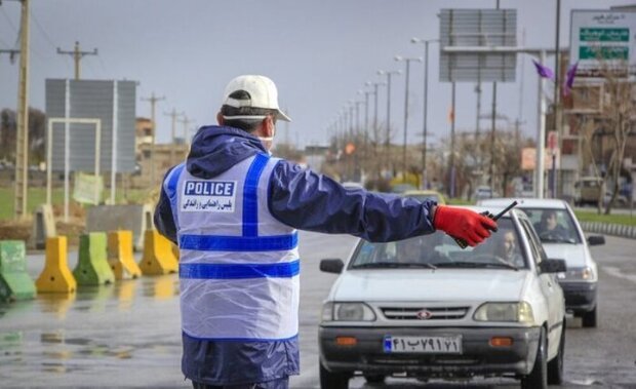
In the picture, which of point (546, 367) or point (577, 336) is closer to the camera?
point (546, 367)

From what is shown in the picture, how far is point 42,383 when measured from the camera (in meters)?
12.3

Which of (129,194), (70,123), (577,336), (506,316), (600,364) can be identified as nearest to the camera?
(506,316)

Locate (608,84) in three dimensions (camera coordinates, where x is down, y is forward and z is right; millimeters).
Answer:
(-4731, 66500, 12534)

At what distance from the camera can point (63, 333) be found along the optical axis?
16.9 m

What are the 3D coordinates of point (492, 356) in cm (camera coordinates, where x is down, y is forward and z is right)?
(114, 1087, 123)

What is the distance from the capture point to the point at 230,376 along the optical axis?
5625mm

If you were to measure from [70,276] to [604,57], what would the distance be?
127ft

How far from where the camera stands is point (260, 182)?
5.62 metres

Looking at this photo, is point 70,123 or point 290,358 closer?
point 290,358

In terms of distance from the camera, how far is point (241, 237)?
564 centimetres

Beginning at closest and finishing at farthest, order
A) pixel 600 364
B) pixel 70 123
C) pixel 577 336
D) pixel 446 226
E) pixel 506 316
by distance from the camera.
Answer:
pixel 446 226
pixel 506 316
pixel 600 364
pixel 577 336
pixel 70 123

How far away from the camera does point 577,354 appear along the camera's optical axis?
14773 mm

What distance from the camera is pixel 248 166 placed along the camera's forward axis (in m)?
5.66

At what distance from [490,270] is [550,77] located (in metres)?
34.5

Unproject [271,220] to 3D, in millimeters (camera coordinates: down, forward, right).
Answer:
(94, 5637, -171)

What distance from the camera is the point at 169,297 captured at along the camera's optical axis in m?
22.7

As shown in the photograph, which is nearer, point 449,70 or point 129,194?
point 449,70

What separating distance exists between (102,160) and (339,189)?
159 ft

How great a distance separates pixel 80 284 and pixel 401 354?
14.9 m

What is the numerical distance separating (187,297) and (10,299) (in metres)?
16.5

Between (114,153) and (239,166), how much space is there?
1782 inches

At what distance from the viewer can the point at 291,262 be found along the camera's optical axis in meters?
5.72
